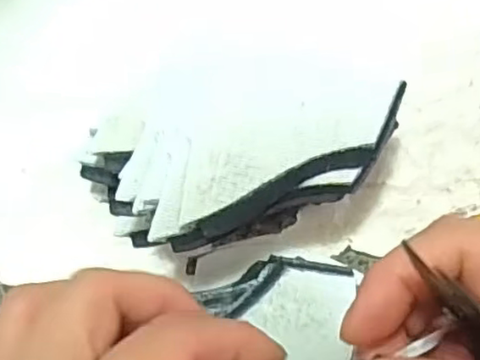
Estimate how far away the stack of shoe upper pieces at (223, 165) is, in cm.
25.2
